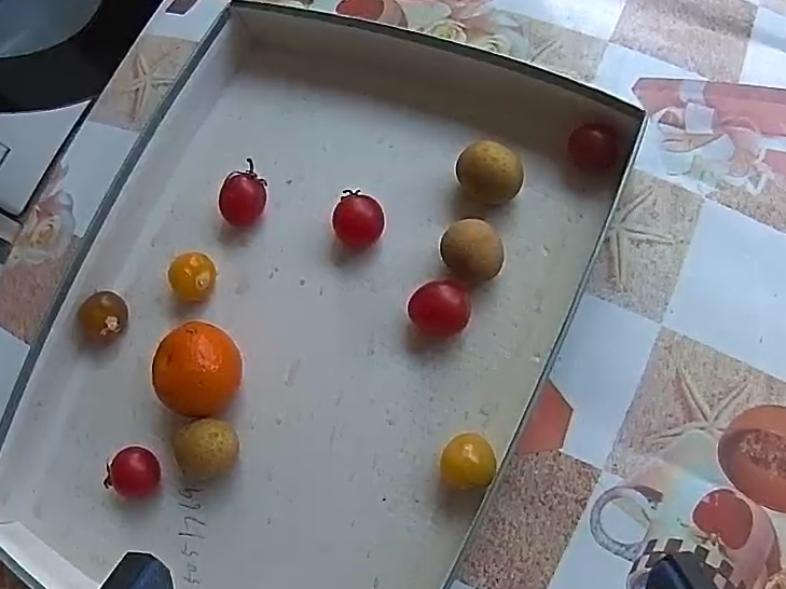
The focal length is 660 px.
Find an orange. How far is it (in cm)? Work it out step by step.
Position in the image: (197, 365)
Edge pixels: (197, 320), (197, 416)
Apparent size = 416 - 320 = 96 px
Physical size ≈ 3.8 cm
Depth = focal length · physical size / apparent size = 660 · 3.8 / 96 = 26.1 cm
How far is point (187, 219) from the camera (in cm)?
30.1
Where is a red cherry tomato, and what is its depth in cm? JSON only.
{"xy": [246, 190], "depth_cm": 27.6}
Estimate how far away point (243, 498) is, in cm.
27.1
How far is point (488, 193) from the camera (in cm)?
26.1
